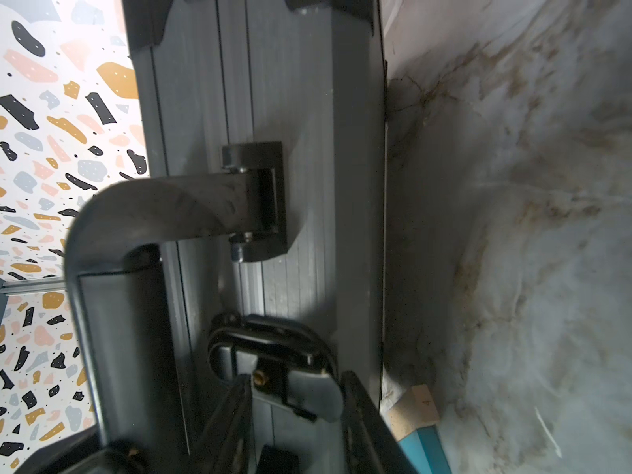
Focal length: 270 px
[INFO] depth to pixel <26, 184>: 496 mm.
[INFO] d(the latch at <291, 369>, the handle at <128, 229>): 68 mm.
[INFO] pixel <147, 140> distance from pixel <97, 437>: 109 mm.
